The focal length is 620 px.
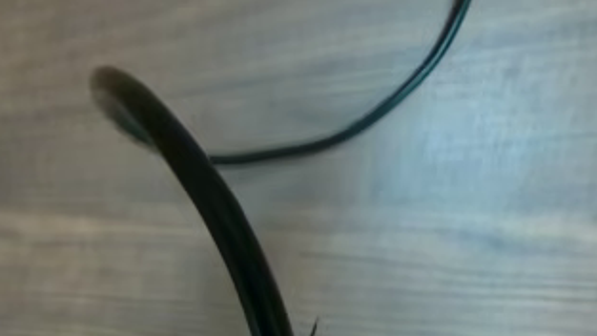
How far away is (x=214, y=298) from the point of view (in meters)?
0.256

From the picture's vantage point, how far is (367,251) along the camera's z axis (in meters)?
0.252

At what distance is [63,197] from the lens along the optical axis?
0.863 feet

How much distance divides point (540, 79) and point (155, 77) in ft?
0.523

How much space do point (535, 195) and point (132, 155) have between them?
0.545 feet

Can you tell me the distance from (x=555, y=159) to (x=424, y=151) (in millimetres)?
53

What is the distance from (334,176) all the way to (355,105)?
0.030 meters

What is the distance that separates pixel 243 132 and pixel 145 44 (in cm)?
5.7

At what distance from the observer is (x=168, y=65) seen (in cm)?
26.3

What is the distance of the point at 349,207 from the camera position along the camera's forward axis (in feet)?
0.831

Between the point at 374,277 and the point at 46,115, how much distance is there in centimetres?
15.5

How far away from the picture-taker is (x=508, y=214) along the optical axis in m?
0.248

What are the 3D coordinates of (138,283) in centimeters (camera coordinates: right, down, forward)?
(-6.7, 4.8, 25.8)

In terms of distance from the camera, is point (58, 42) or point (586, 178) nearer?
point (586, 178)

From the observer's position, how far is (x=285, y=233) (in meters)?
0.255

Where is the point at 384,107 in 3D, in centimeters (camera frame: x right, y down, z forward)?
(3.5, -2.5, 25.5)

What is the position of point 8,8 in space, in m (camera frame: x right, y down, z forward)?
(-0.127, -0.070, 0.270)

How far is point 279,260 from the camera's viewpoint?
0.835 feet

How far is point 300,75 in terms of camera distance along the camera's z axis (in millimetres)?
258
